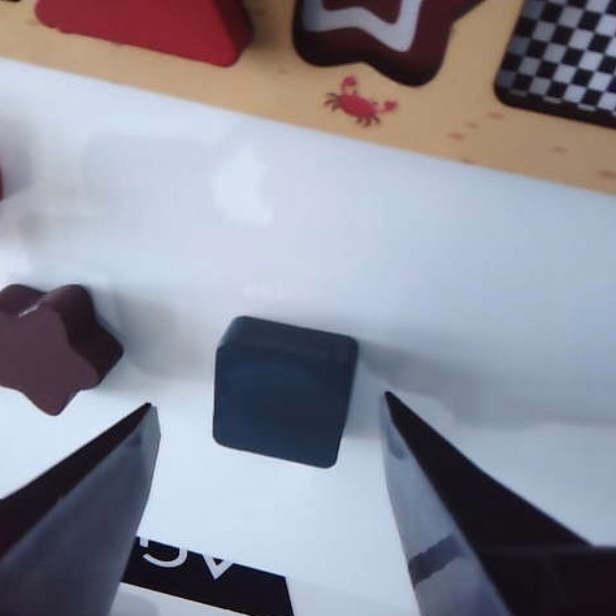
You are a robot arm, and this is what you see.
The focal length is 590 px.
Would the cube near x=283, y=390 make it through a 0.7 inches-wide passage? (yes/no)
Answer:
No.
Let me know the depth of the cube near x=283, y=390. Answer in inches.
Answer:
5.4 inches.
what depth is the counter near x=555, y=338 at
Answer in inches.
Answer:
5.1 inches.
